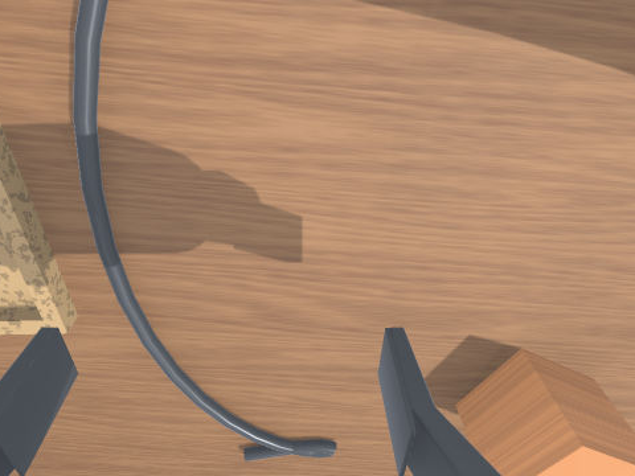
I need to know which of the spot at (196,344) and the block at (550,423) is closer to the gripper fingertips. the spot at (196,344)
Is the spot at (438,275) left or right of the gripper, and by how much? right: 3.2 inches
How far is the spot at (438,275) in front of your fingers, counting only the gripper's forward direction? 1.9 inches
